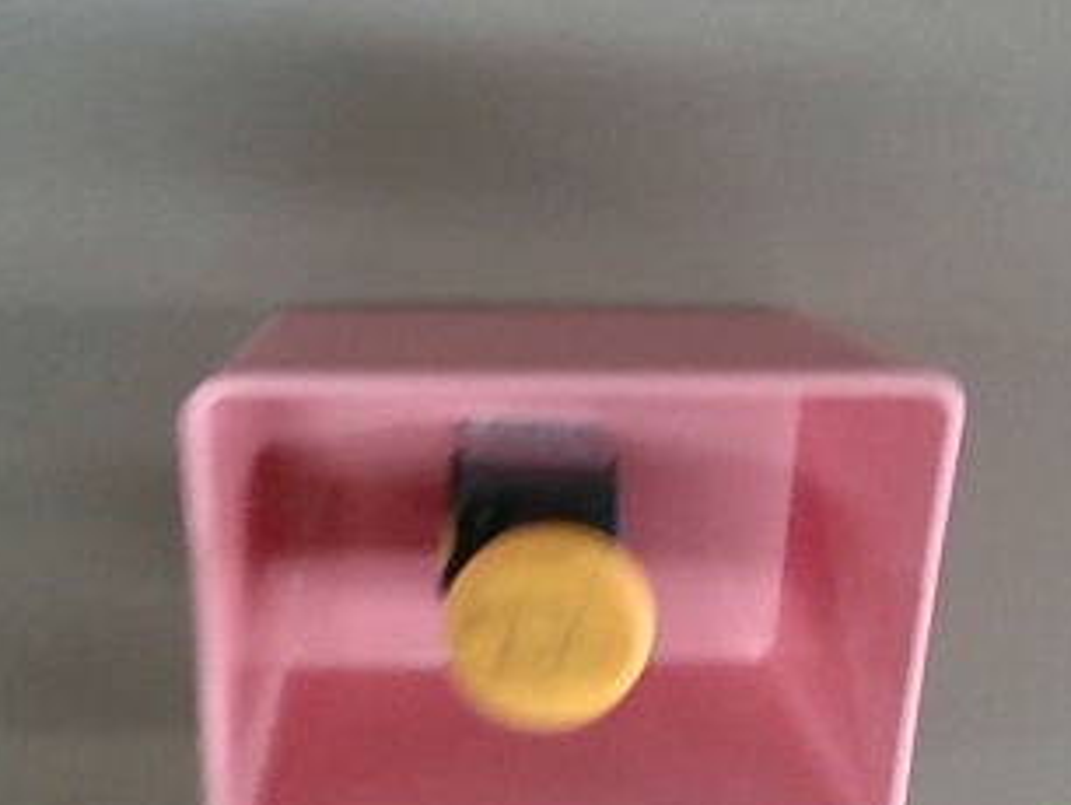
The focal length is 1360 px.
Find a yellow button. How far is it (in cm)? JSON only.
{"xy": [551, 610], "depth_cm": 24.6}
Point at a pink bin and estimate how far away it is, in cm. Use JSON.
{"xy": [782, 460], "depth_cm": 32.9}
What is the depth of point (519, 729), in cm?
32.2
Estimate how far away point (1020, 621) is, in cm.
35.1
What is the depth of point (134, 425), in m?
0.315
